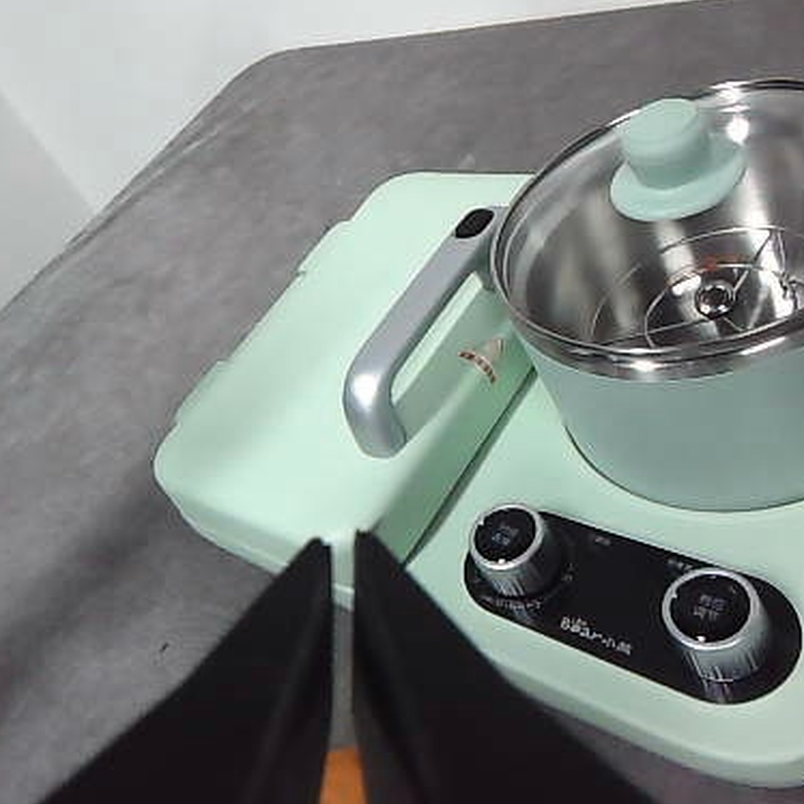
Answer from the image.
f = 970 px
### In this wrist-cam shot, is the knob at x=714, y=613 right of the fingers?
yes

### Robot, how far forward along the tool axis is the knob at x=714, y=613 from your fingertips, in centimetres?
Close to 18 centimetres.

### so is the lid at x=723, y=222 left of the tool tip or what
no

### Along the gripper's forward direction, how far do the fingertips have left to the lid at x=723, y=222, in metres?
About 0.24 metres along the axis.

